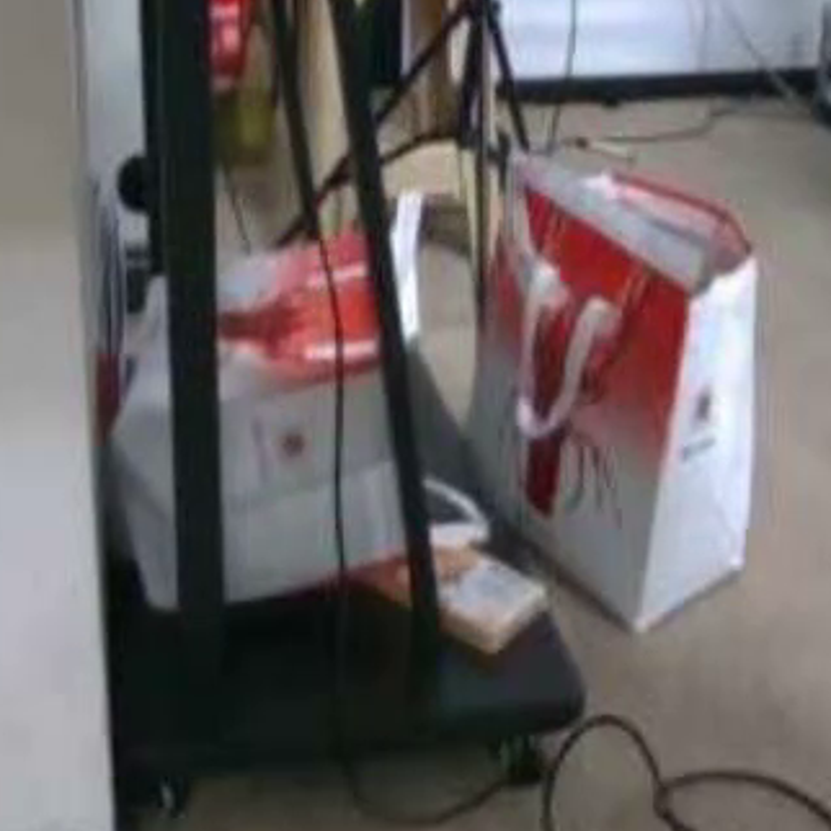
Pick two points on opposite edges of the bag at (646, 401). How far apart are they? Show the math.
Actual size ≈ 30.4 cm
Opposite edges: (476, 379), (753, 415)
Apparent size = √((753 − 476)² + (415 − 379)²) = 279 px
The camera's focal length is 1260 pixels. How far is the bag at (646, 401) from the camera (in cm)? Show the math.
Distance = focal length × actual size ÷ apparent size = 1260 × 30.4 ÷ 279 = 137.3 cm
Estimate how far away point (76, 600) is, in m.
0.920
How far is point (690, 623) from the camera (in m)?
1.334
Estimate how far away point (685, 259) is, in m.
1.216
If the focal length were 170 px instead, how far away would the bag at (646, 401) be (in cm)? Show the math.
Distance = focal length × actual size ÷ apparent size = 170 × 30.4 ÷ 279 = 18.5 cm
